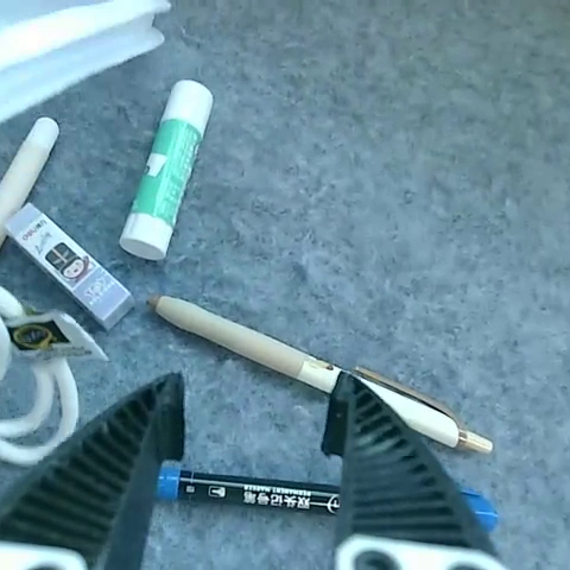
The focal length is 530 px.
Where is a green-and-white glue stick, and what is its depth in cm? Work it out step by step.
Pixel: (168, 166)
Opposite edges: (139, 257), (197, 82)
Apparent size = sqrt((197 - 139)**2 + (257 - 82)**2) = 184 px
Real size ~ 8.5 cm
Depth = focal length * real size / apparent size = 530 * 8.5 / 184 = 24.5 cm
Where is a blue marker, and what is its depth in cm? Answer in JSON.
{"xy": [257, 495], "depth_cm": 19.3}
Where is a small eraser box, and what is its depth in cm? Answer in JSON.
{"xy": [70, 264], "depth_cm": 21.5}
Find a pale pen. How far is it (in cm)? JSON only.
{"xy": [7, 196], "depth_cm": 22.9}
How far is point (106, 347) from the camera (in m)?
0.22
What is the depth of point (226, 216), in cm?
24.0
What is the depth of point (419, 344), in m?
0.22
